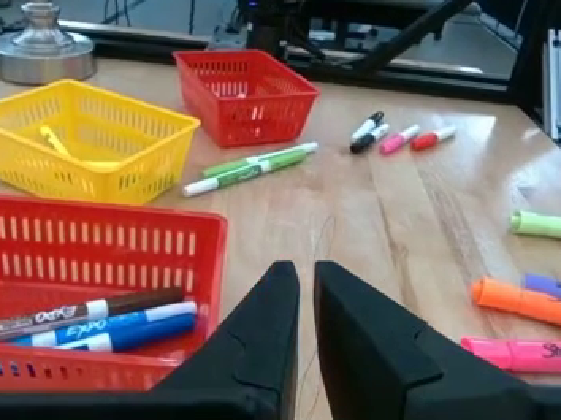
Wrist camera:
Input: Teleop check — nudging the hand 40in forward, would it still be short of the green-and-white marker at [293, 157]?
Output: no
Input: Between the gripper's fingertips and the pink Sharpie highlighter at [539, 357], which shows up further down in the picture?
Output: the pink Sharpie highlighter at [539, 357]
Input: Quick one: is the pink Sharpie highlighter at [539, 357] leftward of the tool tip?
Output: no
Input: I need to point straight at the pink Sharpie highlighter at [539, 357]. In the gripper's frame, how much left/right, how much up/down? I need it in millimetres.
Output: 150mm right, then 128mm down
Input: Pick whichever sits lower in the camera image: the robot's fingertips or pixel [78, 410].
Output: pixel [78, 410]
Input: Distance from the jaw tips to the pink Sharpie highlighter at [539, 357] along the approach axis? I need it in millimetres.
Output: 138mm
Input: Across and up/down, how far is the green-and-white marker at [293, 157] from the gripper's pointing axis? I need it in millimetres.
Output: 31mm right, then 83mm down
